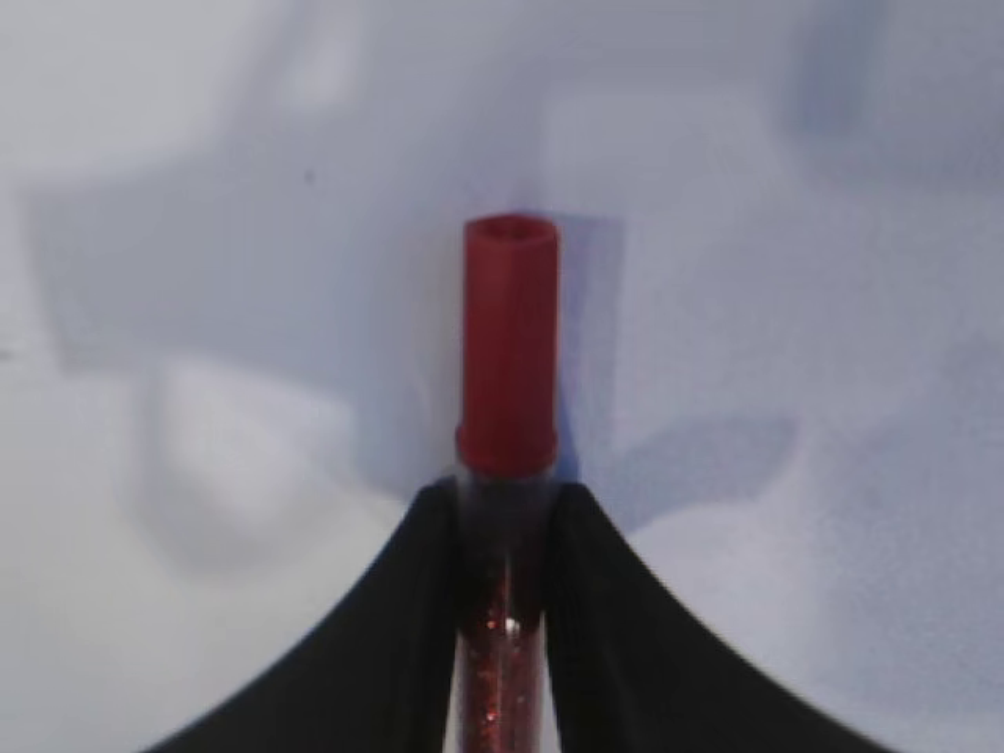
Q: Let me know the length of the red cap. Tell me briefly.
A: around 1.4 inches
Q: Ignore everything else; how wide is the red cap? Tell me briefly.
A: Around 0.5 inches across.
